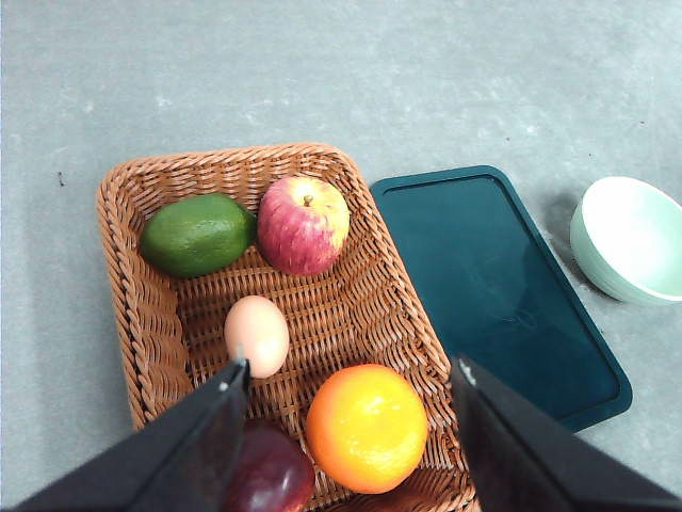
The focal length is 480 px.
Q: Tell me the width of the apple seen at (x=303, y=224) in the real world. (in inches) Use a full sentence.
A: The physical width of the apple seen at (x=303, y=224) comes out to 2.7 in.
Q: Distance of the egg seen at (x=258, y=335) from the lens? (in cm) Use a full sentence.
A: In camera coordinates, the egg seen at (x=258, y=335) has a depth of 32.7 cm.
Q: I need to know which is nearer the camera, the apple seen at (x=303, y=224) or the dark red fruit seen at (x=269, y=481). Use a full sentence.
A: Of the apple seen at (x=303, y=224) and the dark red fruit seen at (x=269, y=481), the camera is closer to the dark red fruit.
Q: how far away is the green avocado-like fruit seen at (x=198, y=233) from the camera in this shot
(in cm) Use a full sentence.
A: Measured from the camera, the green avocado-like fruit seen at (x=198, y=233) is 34.3 cm away.
